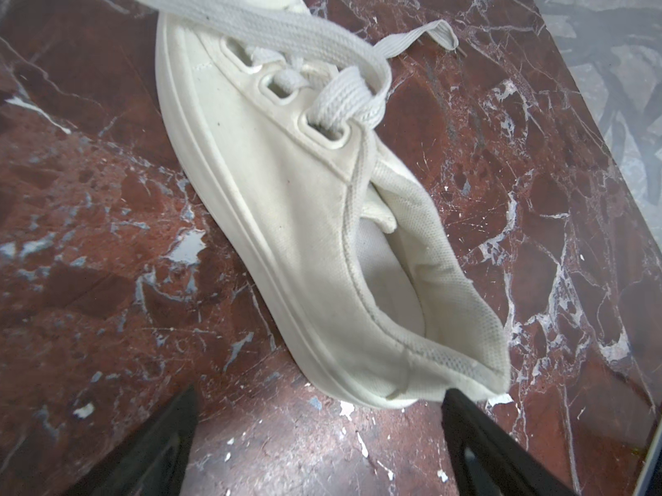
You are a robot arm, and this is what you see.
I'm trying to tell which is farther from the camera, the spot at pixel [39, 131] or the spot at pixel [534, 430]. spot at pixel [534, 430]
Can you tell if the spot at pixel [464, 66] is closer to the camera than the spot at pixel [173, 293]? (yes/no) no
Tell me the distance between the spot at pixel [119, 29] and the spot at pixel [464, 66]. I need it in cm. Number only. 31.0
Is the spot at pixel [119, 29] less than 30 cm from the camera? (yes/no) yes
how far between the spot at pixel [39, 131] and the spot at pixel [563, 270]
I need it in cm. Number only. 42.4
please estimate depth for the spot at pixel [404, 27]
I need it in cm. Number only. 27.3
